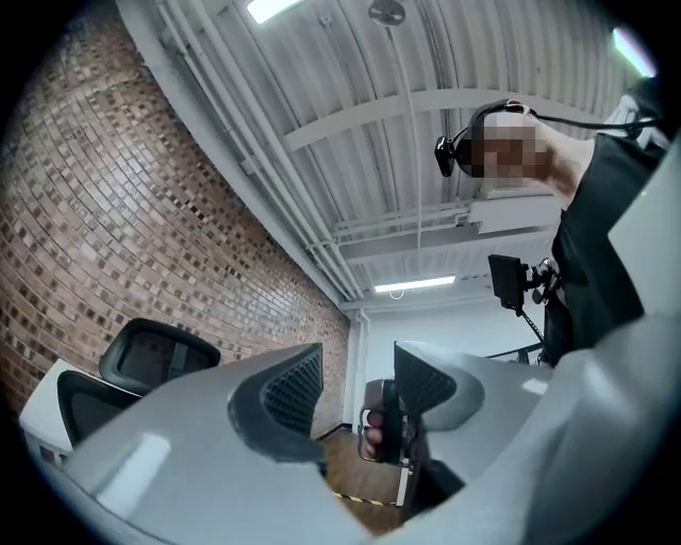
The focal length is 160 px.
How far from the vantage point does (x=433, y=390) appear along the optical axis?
6.9 centimetres

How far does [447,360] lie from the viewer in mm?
72

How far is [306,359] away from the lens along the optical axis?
94 millimetres

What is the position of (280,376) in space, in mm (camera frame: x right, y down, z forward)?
(-33, 56, 72)

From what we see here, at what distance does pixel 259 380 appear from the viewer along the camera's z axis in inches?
2.47

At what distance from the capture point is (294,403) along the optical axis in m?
0.079

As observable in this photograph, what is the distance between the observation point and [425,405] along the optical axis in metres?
0.073

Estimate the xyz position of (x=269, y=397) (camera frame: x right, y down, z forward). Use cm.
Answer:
(-3.7, 6.4, 6.3)

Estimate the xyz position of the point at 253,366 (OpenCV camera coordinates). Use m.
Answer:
(-0.047, 0.051, 0.070)

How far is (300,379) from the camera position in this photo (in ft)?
0.283

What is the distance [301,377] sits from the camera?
8.7 cm

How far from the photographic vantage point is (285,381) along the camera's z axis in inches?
2.92
